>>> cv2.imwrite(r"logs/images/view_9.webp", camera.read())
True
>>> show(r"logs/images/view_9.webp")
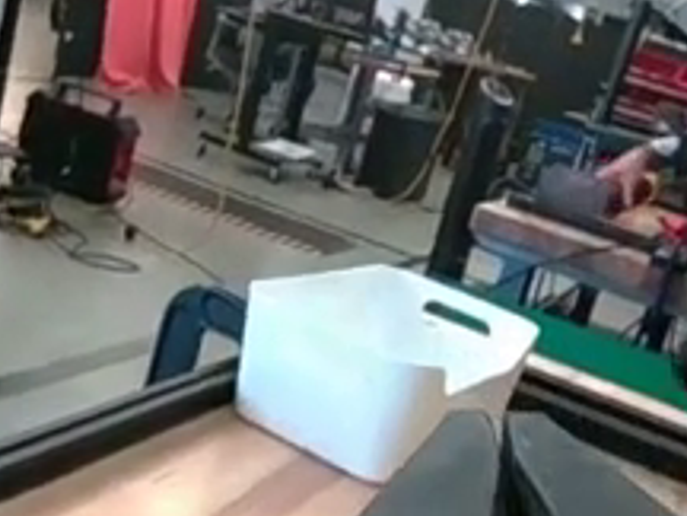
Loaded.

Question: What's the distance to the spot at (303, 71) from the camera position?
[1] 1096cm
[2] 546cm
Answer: 2

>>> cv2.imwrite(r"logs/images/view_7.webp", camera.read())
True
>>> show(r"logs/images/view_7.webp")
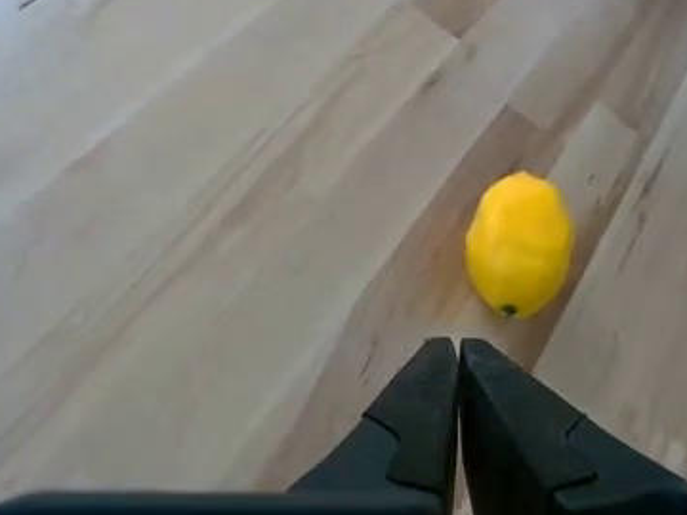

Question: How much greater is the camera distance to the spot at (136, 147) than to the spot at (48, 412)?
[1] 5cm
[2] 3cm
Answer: 1

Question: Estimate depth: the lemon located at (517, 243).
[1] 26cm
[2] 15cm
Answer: 1

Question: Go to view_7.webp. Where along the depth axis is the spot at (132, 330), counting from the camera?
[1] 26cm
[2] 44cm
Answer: 1

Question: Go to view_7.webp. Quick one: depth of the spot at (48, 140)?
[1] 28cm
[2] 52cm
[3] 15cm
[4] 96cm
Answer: 1

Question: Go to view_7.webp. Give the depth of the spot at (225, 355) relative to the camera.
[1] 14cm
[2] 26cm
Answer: 2

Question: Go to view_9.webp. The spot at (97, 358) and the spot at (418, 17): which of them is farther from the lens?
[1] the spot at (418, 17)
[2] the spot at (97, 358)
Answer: 1

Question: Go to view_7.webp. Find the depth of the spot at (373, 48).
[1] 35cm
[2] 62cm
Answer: 1

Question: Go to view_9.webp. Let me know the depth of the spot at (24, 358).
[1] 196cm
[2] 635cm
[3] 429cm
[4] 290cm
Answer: 4

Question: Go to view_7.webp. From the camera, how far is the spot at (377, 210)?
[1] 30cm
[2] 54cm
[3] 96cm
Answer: 1

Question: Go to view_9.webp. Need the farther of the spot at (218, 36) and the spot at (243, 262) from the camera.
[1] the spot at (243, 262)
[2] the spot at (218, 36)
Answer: 2

